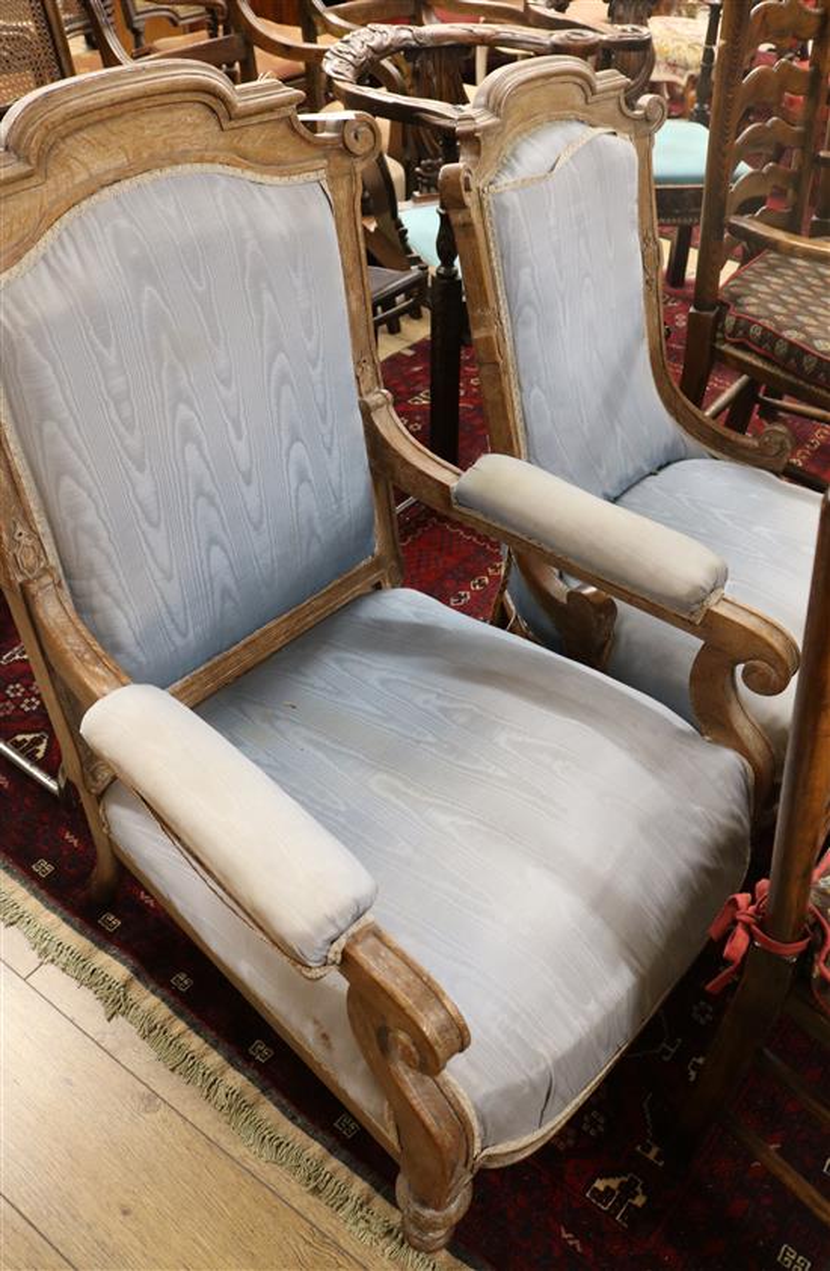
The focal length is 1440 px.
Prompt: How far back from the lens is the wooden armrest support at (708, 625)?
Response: ~150.0 centimetres

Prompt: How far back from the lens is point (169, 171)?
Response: ~139.4 centimetres

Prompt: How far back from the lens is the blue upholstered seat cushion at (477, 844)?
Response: ~141.6 centimetres

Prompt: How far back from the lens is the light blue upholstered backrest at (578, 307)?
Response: ~176.4 centimetres

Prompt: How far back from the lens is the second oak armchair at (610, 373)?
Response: ~183.8 centimetres

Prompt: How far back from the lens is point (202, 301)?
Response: ~143.1 centimetres

